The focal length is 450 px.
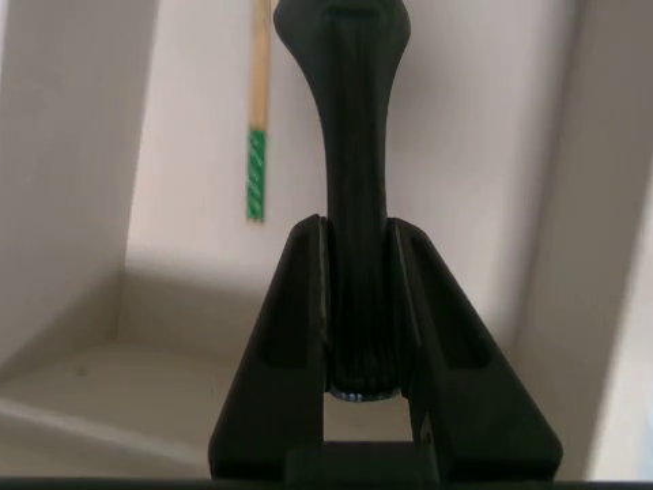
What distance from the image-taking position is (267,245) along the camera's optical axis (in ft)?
1.198

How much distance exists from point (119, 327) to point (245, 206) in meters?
0.159

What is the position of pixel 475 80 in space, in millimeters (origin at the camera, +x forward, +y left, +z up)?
(334, -112, 124)

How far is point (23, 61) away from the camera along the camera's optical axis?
0.254 meters

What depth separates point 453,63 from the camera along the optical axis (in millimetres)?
334

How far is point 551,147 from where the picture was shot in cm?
32.8

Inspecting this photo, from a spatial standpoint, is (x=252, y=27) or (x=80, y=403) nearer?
(x=80, y=403)

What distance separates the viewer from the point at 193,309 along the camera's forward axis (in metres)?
0.381

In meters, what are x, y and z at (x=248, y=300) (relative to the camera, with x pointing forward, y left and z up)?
(0.373, 0.066, -0.046)

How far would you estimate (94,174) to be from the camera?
0.330m

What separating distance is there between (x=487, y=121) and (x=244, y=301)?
0.791 feet

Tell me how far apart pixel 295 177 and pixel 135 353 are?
0.642ft

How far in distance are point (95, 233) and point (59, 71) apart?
0.122m

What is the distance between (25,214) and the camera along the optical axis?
27.6cm

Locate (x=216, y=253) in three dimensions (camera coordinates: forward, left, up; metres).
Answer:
(0.373, 0.093, -0.007)

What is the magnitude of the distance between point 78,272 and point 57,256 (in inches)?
1.11

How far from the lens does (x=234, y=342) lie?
0.378 m

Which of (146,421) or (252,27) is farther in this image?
(252,27)

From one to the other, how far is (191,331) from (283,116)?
19.8 cm

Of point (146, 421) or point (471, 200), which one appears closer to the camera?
point (146, 421)

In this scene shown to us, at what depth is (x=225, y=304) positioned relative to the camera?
37.6 centimetres
